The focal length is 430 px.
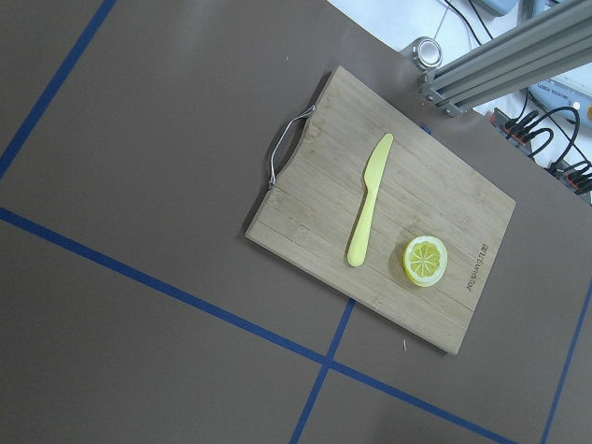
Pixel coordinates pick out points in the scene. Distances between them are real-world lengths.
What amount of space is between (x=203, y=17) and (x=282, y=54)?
9.8 centimetres

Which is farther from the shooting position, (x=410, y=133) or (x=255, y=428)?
(x=410, y=133)

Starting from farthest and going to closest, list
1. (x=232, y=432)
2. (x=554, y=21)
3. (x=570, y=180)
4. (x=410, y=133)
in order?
(x=570, y=180), (x=410, y=133), (x=232, y=432), (x=554, y=21)

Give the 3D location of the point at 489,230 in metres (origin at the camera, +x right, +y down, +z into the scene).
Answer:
(0.272, 0.012, 0.609)

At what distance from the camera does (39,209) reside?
1.375 ft

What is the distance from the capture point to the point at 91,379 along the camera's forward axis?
0.43 metres

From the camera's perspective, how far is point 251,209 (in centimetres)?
49.7

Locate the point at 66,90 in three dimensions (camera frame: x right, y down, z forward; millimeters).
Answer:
(-228, -131, 433)

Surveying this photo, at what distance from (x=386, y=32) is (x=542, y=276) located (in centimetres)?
45.0

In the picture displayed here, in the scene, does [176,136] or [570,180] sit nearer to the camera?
[176,136]

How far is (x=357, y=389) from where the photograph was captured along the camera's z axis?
534 millimetres

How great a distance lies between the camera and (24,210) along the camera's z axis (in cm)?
41.4

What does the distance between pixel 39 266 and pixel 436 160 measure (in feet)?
1.58

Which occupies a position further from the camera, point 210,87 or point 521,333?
point 521,333

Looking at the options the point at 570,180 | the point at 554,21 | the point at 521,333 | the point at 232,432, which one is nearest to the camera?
the point at 554,21

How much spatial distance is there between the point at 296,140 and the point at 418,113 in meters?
0.18

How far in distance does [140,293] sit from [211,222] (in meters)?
0.10

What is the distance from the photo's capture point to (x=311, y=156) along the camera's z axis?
0.51 m

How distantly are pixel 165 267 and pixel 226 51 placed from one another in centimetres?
25.1

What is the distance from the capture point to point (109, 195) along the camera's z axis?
442 mm

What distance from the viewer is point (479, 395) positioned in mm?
605

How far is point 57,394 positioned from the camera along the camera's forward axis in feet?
1.37

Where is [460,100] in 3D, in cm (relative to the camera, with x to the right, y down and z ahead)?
(21.6, -15.9, 56.9)
